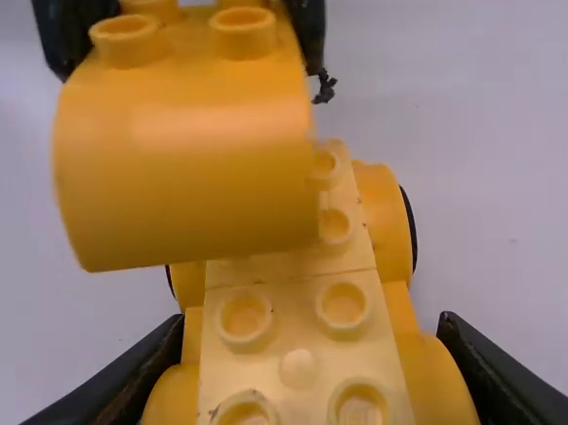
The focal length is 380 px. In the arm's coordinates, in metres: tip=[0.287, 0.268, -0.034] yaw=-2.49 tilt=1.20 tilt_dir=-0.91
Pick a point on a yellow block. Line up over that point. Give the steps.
Yellow block: at (182, 136)
Going straight down, the gripper lands at: (316, 335)
Offset right in the picture ~ -0.016 m
Offset up in the picture ~ -0.001 m
Picture right, in the arm's axes = (cos(yaw), sin(yaw)) = (cos(-2.49), sin(-2.49)) = (-0.795, -0.606)
Picture up, in the arm's axes = (-sin(yaw), cos(yaw)) = (0.606, -0.795)
Move = offset right * picture right + offset up * picture up = -0.016 * (-0.795, -0.606) + (-0.001) * (0.606, -0.795) = (0.012, 0.010) m
Target = tip + move = (0.287, 0.268) + (0.012, 0.010) = (0.299, 0.278) m
Distance to move = sqrt(0.012**2 + 0.010**2) = 0.016 m
Lined up already (within 0.02 m)? 0.016 < 0.02, so yes
